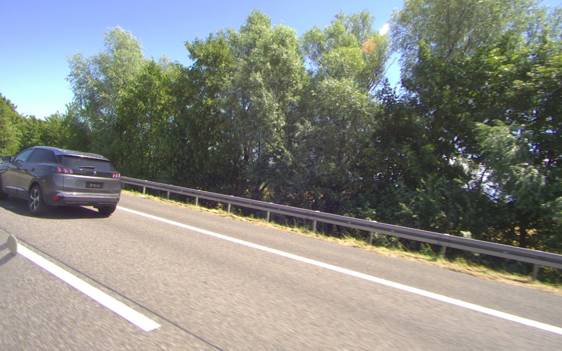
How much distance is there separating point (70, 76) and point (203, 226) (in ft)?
66.7

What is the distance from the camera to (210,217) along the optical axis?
420 inches

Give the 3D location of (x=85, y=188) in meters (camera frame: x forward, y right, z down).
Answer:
(6.23, -4.24, 0.10)

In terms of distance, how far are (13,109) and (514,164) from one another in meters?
56.3

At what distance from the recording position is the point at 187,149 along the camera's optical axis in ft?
59.2

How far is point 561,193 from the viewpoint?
363 inches

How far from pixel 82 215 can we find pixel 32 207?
4.73 ft

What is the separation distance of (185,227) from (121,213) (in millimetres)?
1653

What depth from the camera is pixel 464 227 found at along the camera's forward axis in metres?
10.4

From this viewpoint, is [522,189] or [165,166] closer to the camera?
[522,189]

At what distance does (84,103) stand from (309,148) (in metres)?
17.7

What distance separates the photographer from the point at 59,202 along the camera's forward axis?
6.17 meters

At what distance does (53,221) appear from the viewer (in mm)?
6232

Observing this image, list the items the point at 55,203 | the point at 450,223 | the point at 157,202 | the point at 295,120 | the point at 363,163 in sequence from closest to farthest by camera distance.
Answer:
the point at 55,203
the point at 450,223
the point at 363,163
the point at 157,202
the point at 295,120

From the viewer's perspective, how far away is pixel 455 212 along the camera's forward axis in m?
10.8

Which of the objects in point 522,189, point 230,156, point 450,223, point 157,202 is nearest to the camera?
point 522,189

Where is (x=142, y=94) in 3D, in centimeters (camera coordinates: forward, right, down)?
(1898, -916, -560)

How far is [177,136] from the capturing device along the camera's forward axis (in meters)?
18.7

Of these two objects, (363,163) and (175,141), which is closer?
(363,163)

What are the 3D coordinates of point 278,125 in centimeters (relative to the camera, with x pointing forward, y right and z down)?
(1451, -19, -282)

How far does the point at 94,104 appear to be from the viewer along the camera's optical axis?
23163 mm

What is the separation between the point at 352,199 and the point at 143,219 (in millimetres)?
8656

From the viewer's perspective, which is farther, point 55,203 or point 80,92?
point 80,92
